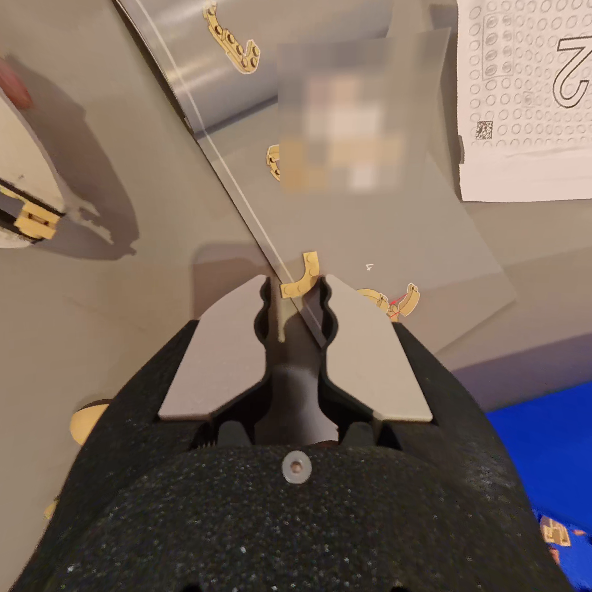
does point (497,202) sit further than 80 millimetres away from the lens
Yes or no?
yes
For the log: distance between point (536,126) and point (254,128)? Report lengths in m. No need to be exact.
0.19 metres
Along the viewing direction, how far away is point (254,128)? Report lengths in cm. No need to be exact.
15 centimetres
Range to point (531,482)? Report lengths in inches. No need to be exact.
3 inches
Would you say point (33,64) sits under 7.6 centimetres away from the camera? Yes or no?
no
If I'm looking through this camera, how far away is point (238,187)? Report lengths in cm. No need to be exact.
15 centimetres
